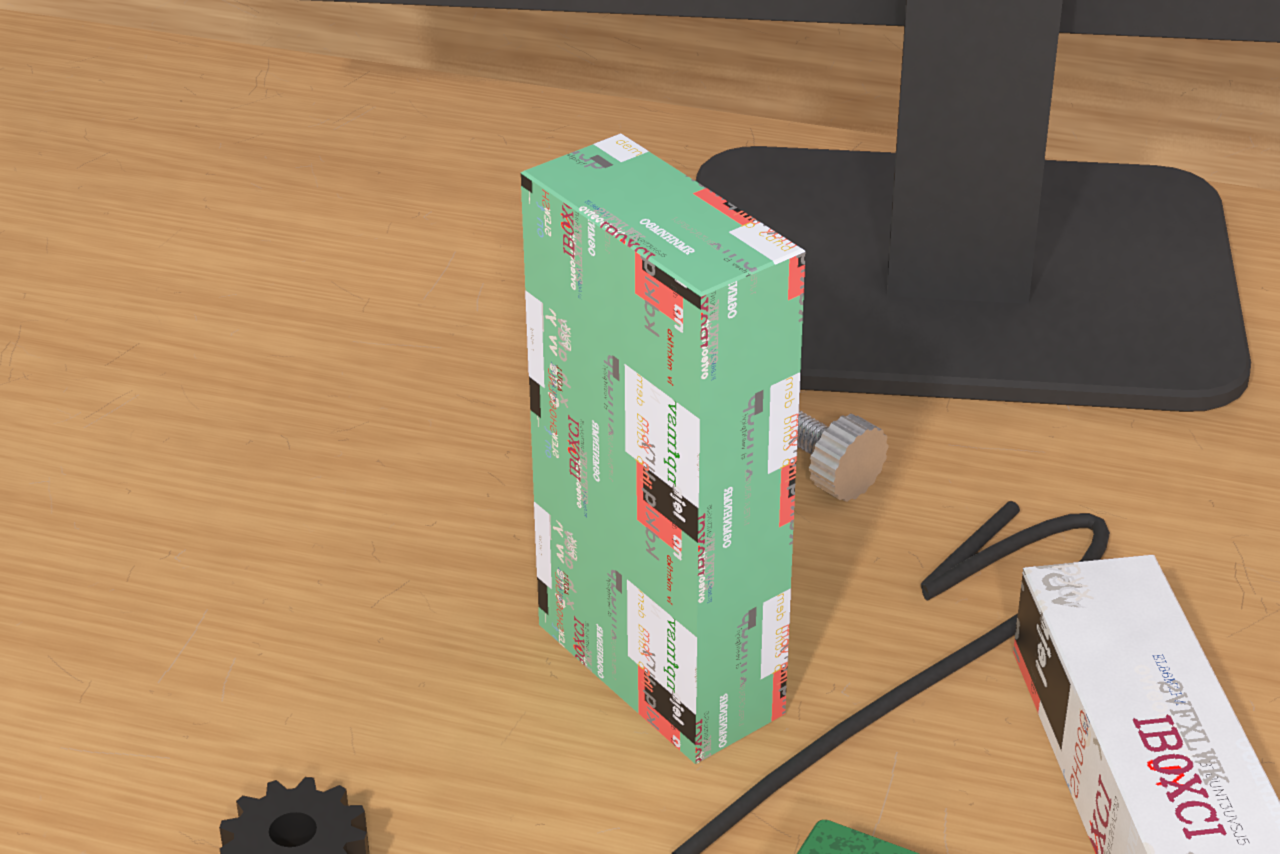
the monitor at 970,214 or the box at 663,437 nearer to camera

box

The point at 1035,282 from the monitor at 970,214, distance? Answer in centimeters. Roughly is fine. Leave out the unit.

5

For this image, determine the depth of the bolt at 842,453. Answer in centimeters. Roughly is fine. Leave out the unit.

81

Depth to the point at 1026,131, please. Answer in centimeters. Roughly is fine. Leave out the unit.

86

